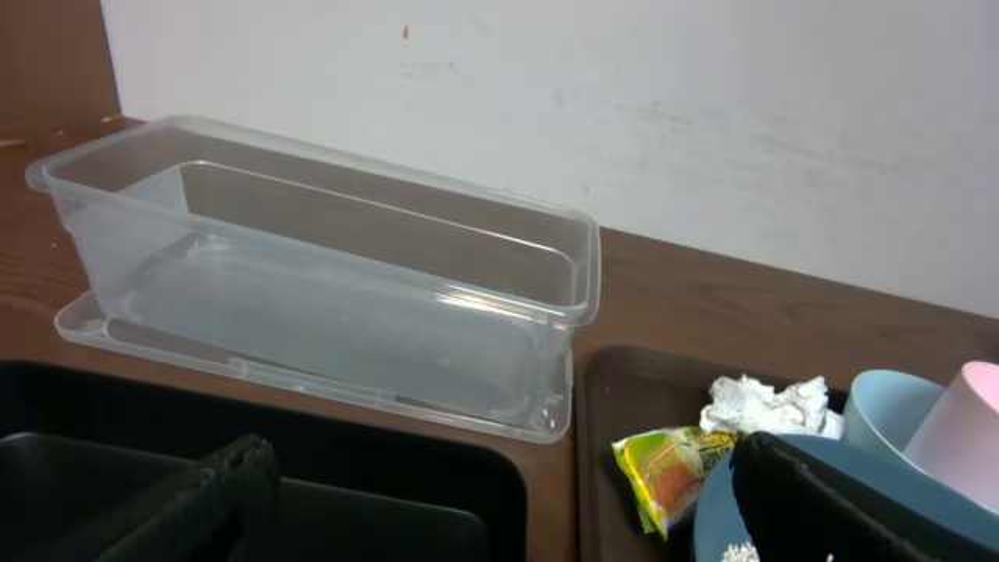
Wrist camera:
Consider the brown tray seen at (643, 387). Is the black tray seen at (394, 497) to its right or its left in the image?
left
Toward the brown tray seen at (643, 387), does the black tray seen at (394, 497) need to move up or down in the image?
up
